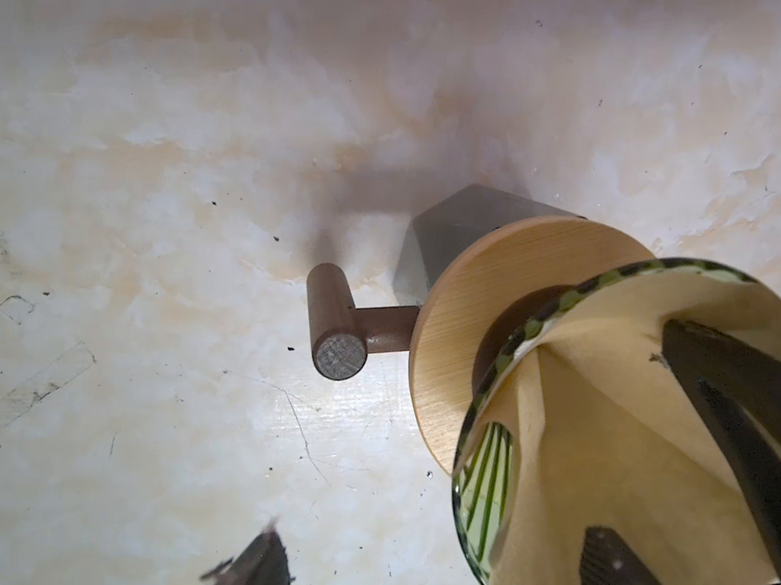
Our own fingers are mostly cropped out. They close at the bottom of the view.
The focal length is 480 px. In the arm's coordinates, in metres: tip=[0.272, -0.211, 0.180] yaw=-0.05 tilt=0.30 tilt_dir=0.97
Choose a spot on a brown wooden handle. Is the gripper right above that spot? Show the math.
Brown wooden handle: at (349, 331)
Spot straight below the gripper: (376, 320)
Gap right in the image ≈ -0.014 m
Gap up in the image ≈ 0.022 m (as if seen from straight overhead; perspective puts the point's pixel below the landing spot)
Image right, in the arm's axes = (cos(yaw), sin(yaw)) = (cos(-0.05), sin(-0.05)) = (0.999, -0.050)
Image up, in the arm's axes = (-sin(yaw), cos(yaw)) = (0.050, 0.999)
Move = gap right × image right + gap up × image up = -0.014 × (0.999, -0.050) + 0.022 × (0.050, 0.999) = (-0.013, 0.023) m
Goal = tip + move = (0.272, -0.211) + (-0.013, 0.023) = (0.259, -0.188) m
Length of the move = √((-0.013)² + 0.023²) = 0.026 m
Lined up (within 0.02 m)? 0.026 ≥ 0.02, so no
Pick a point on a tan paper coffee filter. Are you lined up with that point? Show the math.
Tan paper coffee filter: at (587, 446)
Spot straight below the gripper: (376, 320)
Gap right in the image ≈ 0.062 m
Gap up in the image ≈ -0.010 m
Image right, in the arm's axes = (cos(yaw), sin(yaw)) = (cos(-0.05), sin(-0.05)) = (0.999, -0.050)
Image up, in the arm's axes = (-sin(yaw), cos(yaw)) = (0.050, 0.999)
Move = gap right × image right + gap up × image up = 0.062 × (0.999, -0.050) + (-0.010) × (0.050, 0.999) = (0.061, -0.013) m
Goal = tip + move = (0.272, -0.211) + (0.061, -0.013) = (0.333, -0.224) m
Length of the move = √(0.061² + (-0.013)²) = 0.062 m
Lined up (within 0.02 m)? 0.062 ≥ 0.02, so no
